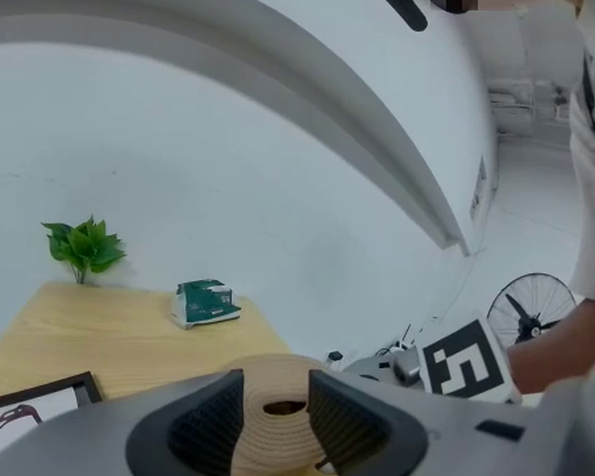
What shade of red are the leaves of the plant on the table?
The plant's leaves are green, not red.
Distance of the spot at pixel [352, 299] from the lens? Give it in centimetres. Format: JSON
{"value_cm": 100.9}
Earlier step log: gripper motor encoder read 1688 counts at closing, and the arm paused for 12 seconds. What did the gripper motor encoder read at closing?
1688 counts
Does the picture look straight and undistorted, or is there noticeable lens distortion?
Noticeable wide-angle distortion
How far off is the spot at pixel [352, 299] from the point @ [270, 443]? Give it in centimetres. Format: JSON
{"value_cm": 92.6}
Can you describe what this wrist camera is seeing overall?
The view is a wide, curved shot of a room with pale walls and a light wooden table carrying a leafy green plant, a green and white packet and a dark-framed picture. Dark gripper fingers are at the bottom around a round, tan, ridged object. On the right are a black and white square marker, part of someone's arm and a fan.
Estimate how far from the lens the spot at pixel [316, 230] is. Give it in centimetres. Format: JSON
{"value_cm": 75.6}
